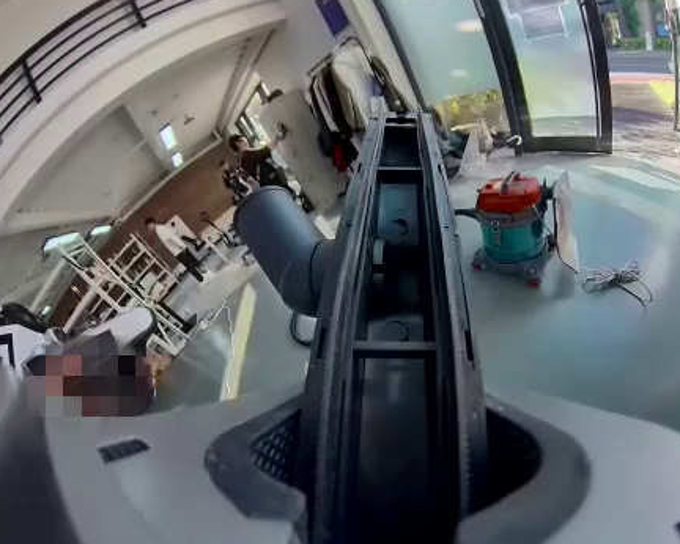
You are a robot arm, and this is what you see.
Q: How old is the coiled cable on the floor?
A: I can't tell the cable's age from the photo.
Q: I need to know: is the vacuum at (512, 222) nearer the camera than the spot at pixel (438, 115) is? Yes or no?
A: yes
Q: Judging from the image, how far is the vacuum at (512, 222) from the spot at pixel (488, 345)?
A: approximately 0.50 meters
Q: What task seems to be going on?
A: No clear task can be made out, though the robot seems to be standing in a workshop-like room with people in the background.
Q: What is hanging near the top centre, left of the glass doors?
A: Clothes are hanging on a rack there.
